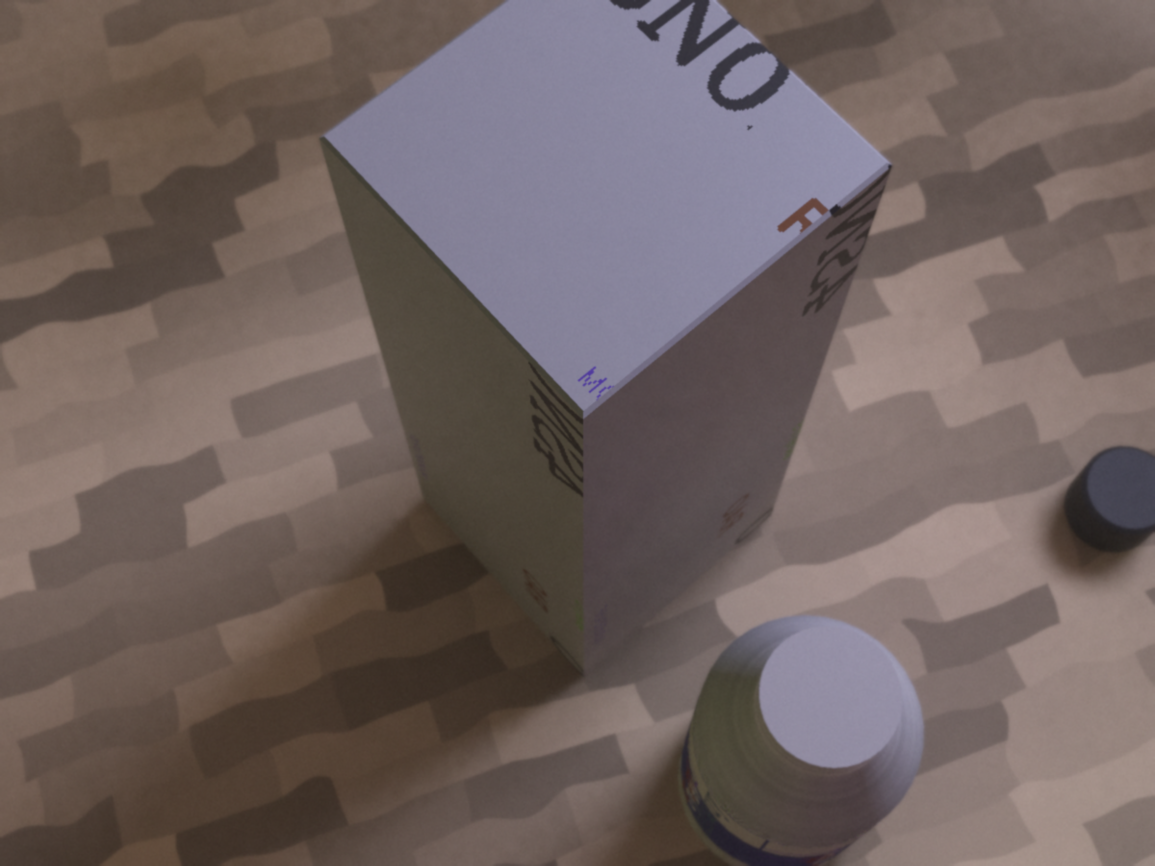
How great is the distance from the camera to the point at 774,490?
0.451 meters

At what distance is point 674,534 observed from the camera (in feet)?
1.311

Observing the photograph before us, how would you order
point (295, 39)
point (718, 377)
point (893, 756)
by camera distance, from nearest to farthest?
point (718, 377) → point (893, 756) → point (295, 39)

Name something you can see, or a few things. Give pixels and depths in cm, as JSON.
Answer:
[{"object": "cylinder", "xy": [1114, 499], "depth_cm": 46.0}]

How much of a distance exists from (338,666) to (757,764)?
14.7cm

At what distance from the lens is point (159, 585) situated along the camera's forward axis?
47.3 cm

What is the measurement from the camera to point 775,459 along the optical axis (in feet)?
1.373

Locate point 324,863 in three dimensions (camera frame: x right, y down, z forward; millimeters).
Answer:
(-68, 116, 446)

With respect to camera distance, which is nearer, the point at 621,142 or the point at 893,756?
the point at 621,142

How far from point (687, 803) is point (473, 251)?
0.671 ft

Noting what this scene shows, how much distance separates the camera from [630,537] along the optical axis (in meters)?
0.368

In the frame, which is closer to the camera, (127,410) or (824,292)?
(824,292)

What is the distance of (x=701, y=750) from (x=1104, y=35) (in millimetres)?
292

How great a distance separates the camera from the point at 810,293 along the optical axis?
317 mm

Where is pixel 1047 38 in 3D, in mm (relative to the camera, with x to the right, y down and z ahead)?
(152, -128, 536)

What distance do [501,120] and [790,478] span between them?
0.711 feet

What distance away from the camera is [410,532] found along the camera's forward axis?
478mm

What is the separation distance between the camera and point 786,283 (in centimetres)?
29.9
